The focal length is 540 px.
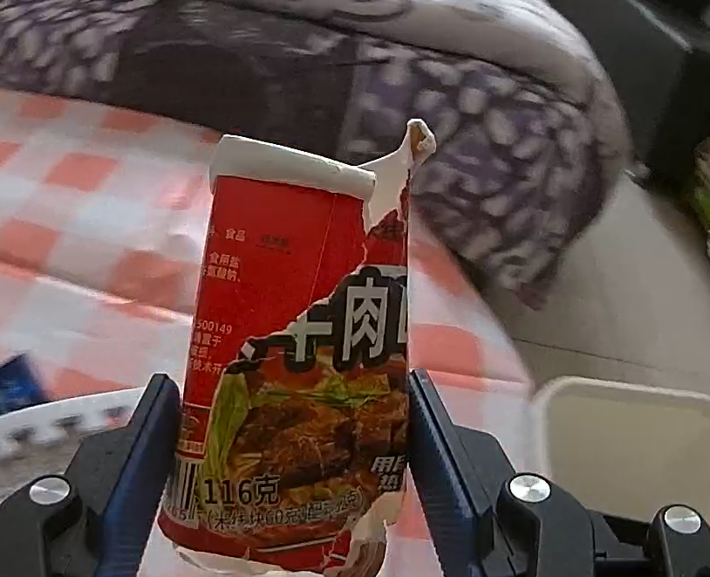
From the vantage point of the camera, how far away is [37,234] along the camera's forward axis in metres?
0.375

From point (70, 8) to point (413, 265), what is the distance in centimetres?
50.9

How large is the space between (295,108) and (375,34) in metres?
0.134

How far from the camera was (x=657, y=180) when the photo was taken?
3.888 ft

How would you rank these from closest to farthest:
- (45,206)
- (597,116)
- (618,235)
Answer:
(45,206), (597,116), (618,235)

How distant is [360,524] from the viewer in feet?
0.325

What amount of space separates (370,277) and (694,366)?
93.5 centimetres

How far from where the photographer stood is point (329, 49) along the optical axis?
20.41 inches

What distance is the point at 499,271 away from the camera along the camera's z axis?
545 mm

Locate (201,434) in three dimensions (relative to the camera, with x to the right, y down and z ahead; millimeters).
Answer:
(-27, 27, 93)

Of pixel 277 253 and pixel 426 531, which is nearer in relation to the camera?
pixel 277 253

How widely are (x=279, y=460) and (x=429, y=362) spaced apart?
0.293 meters

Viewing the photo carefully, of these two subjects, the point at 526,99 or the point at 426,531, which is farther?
the point at 526,99

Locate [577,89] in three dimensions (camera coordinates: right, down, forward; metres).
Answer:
(0.266, -0.225, 0.559)

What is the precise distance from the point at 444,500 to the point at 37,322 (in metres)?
0.341

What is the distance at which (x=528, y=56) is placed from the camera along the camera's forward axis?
0.546 meters

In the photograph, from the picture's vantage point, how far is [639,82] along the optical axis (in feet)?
3.779

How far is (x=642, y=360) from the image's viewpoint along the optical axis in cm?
79.0

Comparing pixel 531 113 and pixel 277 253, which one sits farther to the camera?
pixel 531 113

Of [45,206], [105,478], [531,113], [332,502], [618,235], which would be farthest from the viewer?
[618,235]

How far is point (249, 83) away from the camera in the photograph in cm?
51.2

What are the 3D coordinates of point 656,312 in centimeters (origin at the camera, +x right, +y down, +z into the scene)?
(55.9, 5.0, 88.2)

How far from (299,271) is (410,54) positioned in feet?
1.640
